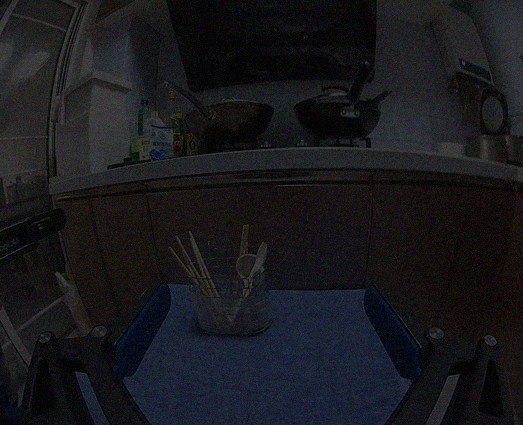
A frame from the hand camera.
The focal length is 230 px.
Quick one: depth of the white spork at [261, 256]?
13.9 in.
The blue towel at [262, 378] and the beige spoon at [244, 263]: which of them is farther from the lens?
The beige spoon.
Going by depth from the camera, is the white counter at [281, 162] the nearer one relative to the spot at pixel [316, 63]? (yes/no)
Yes.
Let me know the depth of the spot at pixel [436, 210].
17.9 in.
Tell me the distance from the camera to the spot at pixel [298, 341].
14.2 in.
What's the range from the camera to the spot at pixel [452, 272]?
18.8 in.
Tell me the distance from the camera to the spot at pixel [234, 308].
14.6 in.
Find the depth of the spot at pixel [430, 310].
20.1 in.
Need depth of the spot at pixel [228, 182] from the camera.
20.1 in.
